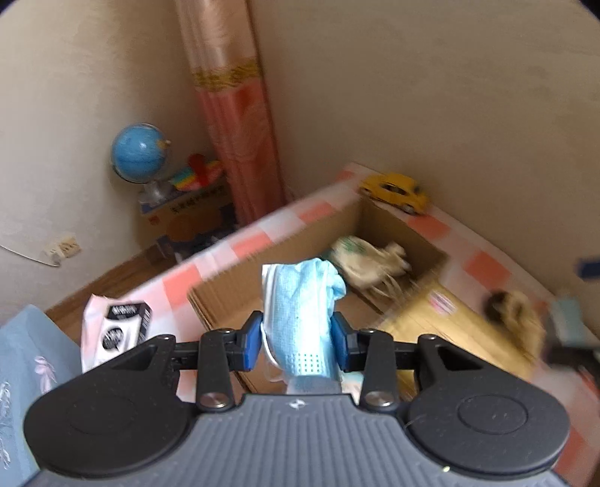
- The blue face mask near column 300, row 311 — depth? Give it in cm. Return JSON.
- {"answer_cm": 13.6}
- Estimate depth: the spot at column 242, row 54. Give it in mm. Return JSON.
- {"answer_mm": 585}
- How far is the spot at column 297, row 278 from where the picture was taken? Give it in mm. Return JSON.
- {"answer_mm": 154}
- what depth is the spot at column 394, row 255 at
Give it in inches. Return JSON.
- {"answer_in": 11.5}
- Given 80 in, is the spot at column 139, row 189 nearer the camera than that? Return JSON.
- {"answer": true}
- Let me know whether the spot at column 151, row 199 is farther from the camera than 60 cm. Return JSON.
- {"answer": true}
